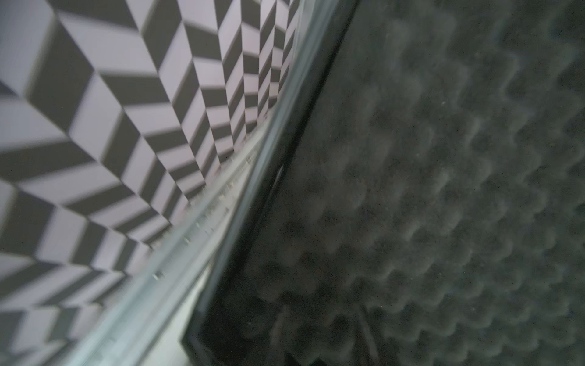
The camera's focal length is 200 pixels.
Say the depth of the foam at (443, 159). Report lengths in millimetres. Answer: approximately 101 mm
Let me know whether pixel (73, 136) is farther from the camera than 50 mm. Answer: yep
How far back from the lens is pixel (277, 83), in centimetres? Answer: approximately 25.5 cm
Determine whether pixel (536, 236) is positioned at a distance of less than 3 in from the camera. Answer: nope
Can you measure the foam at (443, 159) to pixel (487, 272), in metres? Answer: approximately 0.067 m
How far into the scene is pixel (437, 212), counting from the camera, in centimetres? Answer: approximately 10.7 cm
